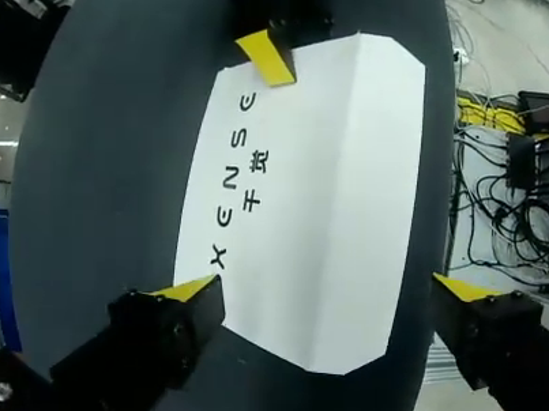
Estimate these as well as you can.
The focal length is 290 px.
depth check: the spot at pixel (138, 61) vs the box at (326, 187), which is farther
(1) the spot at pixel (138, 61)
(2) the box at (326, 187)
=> 1
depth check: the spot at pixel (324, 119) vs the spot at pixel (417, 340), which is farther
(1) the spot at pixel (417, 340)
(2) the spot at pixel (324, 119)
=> 1
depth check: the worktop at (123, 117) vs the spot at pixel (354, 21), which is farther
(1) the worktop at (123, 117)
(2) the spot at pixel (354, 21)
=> 1
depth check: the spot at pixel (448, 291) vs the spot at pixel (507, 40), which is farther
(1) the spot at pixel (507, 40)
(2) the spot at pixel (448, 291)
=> 1
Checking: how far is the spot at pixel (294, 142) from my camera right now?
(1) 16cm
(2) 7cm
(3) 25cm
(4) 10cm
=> 1
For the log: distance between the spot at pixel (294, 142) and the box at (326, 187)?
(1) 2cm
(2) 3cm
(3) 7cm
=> 2
